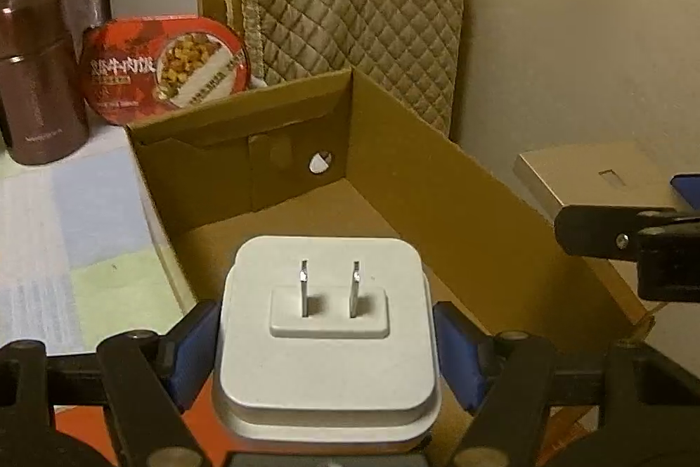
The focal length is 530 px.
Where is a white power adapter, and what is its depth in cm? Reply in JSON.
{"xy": [327, 343], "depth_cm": 12.5}
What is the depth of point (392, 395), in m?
0.114
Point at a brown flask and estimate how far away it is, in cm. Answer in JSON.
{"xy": [30, 76], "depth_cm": 49.3}
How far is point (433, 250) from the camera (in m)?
0.449
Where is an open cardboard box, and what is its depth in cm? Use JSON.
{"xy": [413, 160], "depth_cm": 43.4}
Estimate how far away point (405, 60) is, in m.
0.849
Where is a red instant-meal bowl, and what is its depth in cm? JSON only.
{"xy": [164, 69], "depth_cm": 58.8}
